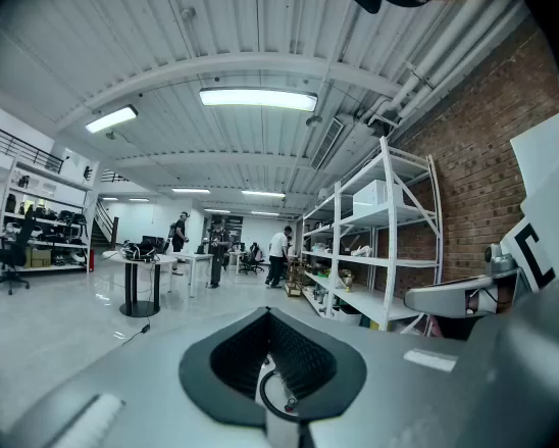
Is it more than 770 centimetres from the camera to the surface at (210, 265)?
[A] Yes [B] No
B
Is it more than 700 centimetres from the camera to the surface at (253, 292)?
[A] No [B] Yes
A
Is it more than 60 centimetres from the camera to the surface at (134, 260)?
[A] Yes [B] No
A
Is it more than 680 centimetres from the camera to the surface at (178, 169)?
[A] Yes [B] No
B
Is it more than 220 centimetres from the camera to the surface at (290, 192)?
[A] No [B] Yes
B
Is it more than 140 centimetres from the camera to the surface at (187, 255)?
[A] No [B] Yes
B
